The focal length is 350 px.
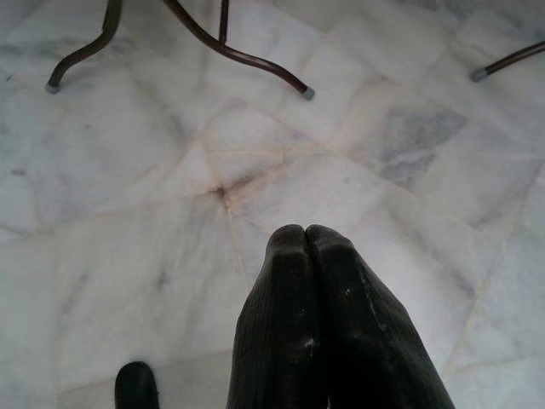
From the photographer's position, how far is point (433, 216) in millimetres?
728

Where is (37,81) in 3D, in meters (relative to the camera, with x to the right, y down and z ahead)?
(-0.595, -0.299, 0.880)

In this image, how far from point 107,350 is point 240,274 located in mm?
276

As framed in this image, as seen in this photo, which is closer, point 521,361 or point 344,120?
point 521,361

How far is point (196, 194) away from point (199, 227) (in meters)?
0.08

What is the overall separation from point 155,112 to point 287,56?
1.182 feet

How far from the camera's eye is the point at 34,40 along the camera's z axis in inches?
36.11

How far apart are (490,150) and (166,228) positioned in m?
0.76

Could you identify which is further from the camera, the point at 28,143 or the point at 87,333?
the point at 28,143

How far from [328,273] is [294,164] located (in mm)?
713

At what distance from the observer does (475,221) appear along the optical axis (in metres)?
0.72

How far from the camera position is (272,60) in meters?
0.88

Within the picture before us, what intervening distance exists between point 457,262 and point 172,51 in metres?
0.84

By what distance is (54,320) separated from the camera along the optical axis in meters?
0.65

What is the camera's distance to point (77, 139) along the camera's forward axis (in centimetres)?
83.1

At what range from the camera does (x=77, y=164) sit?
0.81m

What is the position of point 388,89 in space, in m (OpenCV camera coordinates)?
(0.288, -0.269, 0.852)

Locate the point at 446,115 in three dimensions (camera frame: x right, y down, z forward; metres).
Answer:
(0.421, -0.201, 0.832)

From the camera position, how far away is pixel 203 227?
717mm

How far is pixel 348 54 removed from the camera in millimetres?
886
